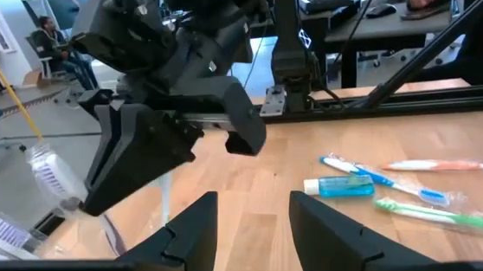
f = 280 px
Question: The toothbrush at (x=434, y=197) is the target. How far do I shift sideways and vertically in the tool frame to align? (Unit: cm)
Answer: right 24.5 cm and down 11.4 cm

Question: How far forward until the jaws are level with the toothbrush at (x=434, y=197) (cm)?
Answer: about 20.6 cm

